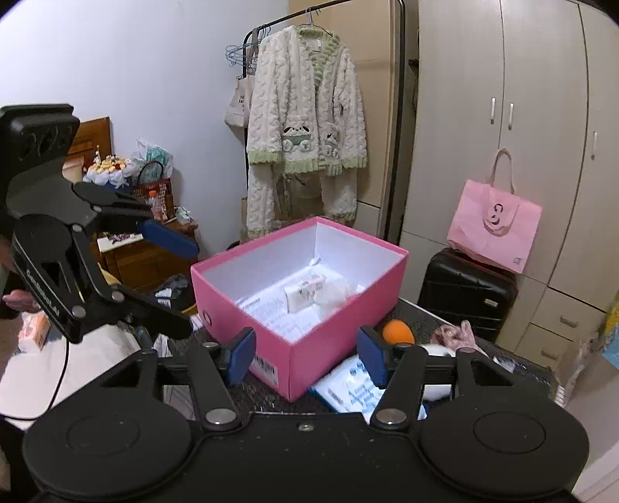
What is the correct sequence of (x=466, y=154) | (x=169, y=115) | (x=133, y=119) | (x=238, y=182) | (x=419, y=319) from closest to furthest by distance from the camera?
(x=419, y=319)
(x=466, y=154)
(x=133, y=119)
(x=169, y=115)
(x=238, y=182)

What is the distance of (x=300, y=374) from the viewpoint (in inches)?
12.40

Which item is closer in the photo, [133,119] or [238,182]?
[133,119]

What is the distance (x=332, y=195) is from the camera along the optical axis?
140.5cm

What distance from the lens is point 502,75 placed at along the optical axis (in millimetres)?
677

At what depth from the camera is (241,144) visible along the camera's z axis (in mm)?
1585

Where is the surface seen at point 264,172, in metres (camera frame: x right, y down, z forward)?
(-0.162, -0.387, 1.108)

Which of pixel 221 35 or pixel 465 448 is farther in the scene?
pixel 221 35

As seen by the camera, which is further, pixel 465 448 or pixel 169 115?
pixel 169 115

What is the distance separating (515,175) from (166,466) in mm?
1174

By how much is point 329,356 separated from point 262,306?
171 millimetres

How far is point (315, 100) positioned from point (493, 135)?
71.5cm

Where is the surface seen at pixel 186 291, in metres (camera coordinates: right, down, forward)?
(-0.492, 0.094, 1.131)

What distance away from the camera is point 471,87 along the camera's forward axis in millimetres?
785

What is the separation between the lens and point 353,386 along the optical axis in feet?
1.096

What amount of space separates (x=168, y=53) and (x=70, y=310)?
1591mm

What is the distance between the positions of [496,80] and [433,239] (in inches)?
28.65

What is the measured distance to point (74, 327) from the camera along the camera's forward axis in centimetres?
10.0

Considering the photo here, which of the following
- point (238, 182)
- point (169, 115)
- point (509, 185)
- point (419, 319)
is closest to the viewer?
point (419, 319)

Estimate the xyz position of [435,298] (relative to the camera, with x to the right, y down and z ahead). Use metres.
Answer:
(0.485, 0.108, 0.992)

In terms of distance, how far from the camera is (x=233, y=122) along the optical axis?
1.421 meters

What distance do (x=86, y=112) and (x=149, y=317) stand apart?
1.454 m

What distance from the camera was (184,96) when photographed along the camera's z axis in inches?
48.51
